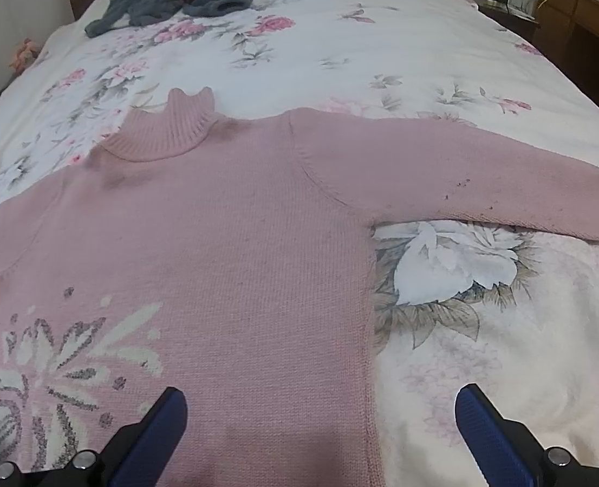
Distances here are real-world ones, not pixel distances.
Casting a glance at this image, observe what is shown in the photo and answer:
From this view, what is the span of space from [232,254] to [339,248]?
0.291 feet

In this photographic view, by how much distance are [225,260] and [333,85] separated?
0.29 meters

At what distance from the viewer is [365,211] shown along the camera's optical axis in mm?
274

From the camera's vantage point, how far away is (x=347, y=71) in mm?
432

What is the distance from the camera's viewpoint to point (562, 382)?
167 millimetres

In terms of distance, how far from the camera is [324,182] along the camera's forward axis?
30.8cm

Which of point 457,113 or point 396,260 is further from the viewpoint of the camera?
point 457,113

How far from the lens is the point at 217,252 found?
0.907 ft

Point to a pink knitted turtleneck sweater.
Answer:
(225, 249)

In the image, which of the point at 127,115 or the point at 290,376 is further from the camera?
the point at 127,115

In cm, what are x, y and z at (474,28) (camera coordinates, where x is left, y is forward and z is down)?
(-41.4, 61.9, -56.2)

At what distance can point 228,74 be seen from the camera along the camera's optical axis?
504mm

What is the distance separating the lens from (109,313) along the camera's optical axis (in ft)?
0.82

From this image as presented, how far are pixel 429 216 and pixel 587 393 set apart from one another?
19.6 cm

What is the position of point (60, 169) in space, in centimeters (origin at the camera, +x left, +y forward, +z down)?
(34.7, 38.5, -12.1)

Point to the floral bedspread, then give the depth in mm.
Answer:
[566,357], 175 mm

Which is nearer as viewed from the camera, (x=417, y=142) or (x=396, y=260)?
(x=396, y=260)

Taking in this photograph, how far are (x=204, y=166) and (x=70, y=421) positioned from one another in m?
0.28

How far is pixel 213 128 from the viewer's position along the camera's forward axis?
0.38m
